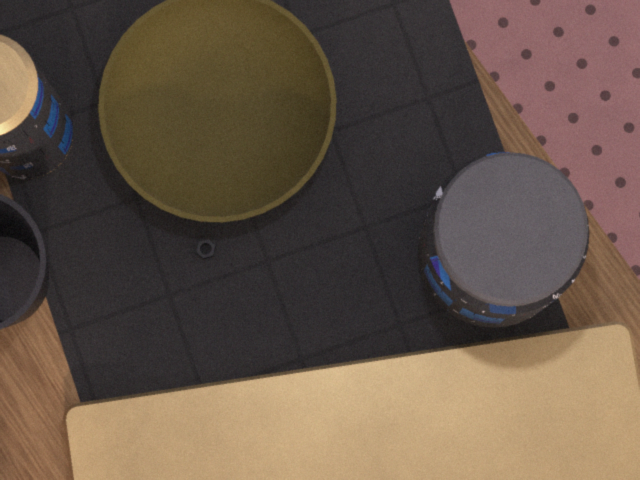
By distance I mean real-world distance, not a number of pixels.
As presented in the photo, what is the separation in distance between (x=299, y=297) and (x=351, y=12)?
0.166m

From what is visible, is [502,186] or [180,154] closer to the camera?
[502,186]

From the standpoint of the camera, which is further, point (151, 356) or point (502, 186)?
point (151, 356)

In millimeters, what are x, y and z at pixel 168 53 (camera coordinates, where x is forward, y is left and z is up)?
(1011, 85, 105)

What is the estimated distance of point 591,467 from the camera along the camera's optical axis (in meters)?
0.978

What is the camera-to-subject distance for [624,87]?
1895 mm

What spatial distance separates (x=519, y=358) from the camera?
38.80 inches

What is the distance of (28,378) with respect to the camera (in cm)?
99.8

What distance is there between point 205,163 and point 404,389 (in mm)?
169

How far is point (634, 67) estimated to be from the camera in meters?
1.898

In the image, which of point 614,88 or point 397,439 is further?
point 614,88

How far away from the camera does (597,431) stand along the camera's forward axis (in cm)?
98.0

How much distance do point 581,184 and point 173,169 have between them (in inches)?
37.29

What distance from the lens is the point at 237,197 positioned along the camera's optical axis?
997mm

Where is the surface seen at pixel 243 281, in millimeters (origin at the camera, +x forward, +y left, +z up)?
(1004, 43, -23)

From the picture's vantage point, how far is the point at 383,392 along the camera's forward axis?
0.984 m

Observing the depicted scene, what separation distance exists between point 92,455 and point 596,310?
29.0 cm

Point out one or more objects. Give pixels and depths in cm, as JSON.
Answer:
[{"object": "bowl", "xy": [217, 107], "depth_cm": 101.2}]
